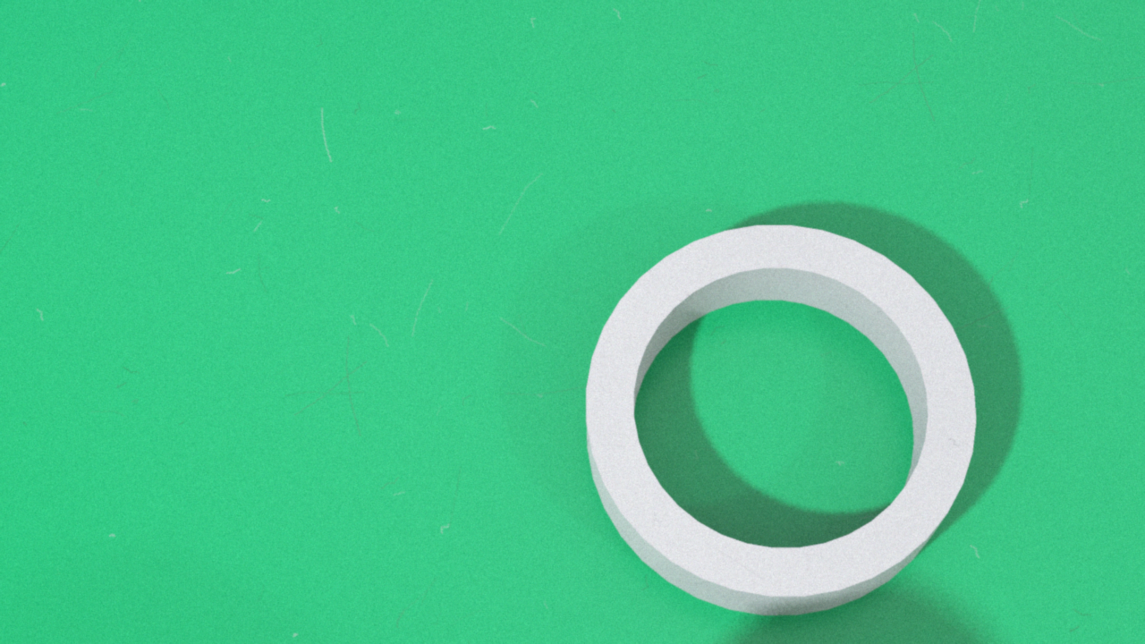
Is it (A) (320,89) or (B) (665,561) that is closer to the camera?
(B) (665,561)

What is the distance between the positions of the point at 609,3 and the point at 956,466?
17.4 cm

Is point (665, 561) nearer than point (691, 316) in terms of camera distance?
Yes

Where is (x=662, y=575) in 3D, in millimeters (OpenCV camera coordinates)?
(24, 67, 504)

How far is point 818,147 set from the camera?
54.7 cm

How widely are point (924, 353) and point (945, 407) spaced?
0.015 m

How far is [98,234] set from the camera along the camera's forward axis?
542mm

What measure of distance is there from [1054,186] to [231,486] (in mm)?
243

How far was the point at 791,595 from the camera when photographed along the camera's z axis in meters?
0.479

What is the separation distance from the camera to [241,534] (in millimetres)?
511

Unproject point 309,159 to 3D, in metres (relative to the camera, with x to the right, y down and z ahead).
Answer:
(-0.075, -0.046, 0.549)

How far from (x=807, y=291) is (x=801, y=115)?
0.192 feet

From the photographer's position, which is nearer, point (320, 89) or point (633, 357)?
point (633, 357)

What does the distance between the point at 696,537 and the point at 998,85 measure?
168 millimetres

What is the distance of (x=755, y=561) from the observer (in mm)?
482

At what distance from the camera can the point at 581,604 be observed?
503 millimetres

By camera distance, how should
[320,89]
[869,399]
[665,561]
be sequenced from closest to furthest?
[665,561], [869,399], [320,89]

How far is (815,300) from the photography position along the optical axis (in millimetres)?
526

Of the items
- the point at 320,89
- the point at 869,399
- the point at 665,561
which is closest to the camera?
the point at 665,561

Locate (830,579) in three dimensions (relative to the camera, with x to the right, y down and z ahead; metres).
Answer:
(0.065, 0.064, 0.480)

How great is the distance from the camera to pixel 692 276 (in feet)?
1.669

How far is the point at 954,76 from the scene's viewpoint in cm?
55.4
